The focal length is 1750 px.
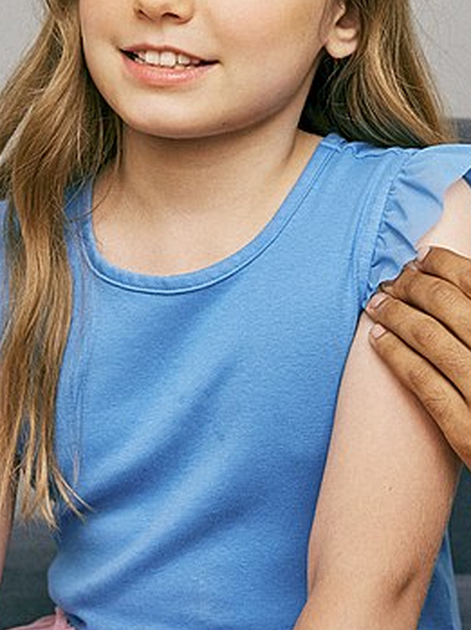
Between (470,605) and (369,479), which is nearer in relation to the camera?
(369,479)

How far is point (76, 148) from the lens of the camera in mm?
1456

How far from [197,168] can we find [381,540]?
344 millimetres

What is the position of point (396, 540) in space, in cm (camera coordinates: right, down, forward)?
(11, 16, 122)

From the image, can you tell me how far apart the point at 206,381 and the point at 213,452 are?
0.05 metres

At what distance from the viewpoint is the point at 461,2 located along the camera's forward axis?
2.81m

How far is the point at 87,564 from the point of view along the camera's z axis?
55.5 inches

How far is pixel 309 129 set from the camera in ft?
4.91

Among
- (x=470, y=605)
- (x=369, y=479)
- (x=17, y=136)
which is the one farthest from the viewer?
(x=470, y=605)

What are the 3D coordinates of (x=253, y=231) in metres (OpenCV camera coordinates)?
(0.01, -0.07, 1.39)

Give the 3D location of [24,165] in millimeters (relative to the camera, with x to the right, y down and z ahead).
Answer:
(-172, -123, 1439)

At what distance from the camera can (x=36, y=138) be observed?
1.45 m

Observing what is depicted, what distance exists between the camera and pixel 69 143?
145 cm

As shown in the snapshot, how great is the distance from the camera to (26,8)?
8.43 ft

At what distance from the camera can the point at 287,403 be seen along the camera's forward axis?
52.7 inches

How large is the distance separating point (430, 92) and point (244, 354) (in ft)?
1.03

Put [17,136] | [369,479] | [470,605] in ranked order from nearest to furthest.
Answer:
[369,479]
[17,136]
[470,605]

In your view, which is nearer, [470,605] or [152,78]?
[152,78]

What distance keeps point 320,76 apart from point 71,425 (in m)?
0.37

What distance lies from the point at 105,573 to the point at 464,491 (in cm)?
82

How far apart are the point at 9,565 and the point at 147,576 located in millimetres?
598

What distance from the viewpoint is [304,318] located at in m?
1.34
